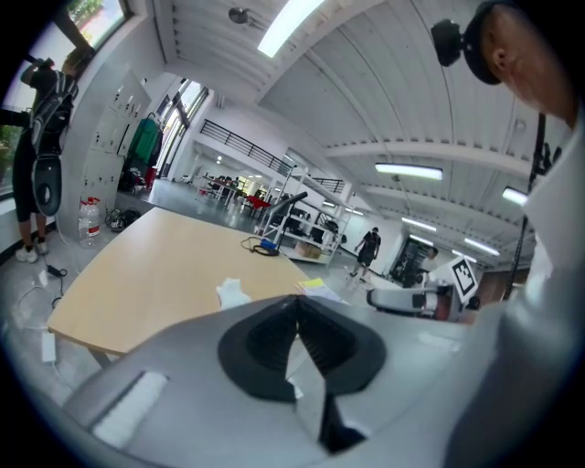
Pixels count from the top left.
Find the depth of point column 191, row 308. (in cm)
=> 27 cm
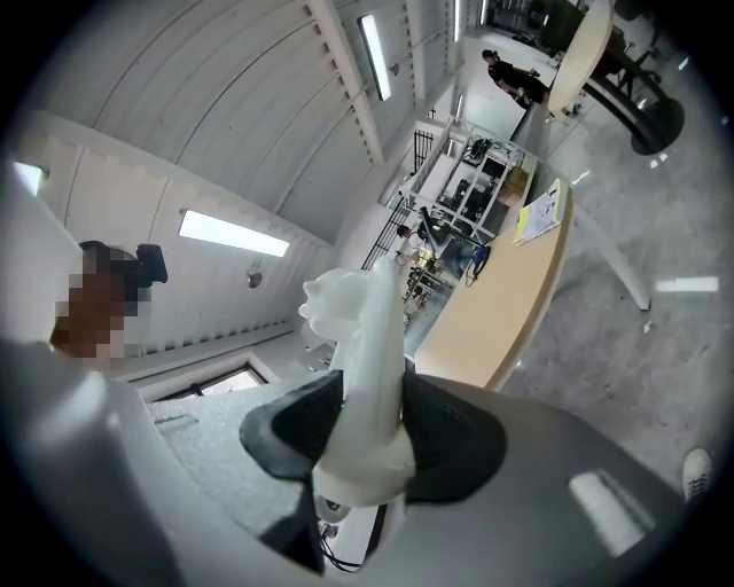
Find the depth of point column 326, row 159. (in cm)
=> 193 cm
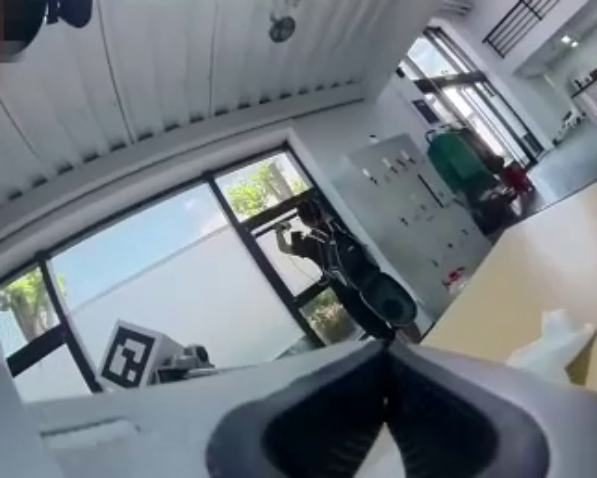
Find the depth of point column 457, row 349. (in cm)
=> 54 cm
